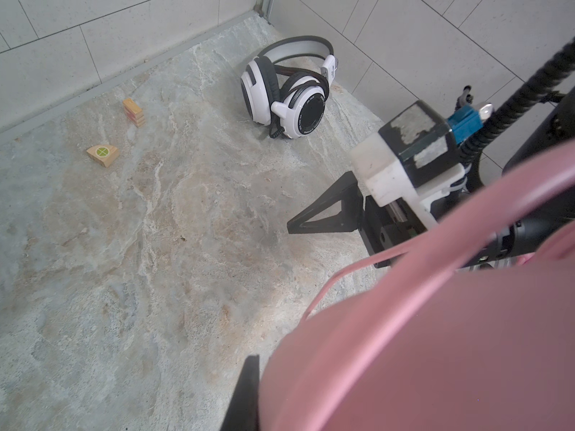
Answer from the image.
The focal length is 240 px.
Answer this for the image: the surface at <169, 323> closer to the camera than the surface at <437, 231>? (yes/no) No.
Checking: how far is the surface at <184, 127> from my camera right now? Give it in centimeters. 41.6
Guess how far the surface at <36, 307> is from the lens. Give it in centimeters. 24.6
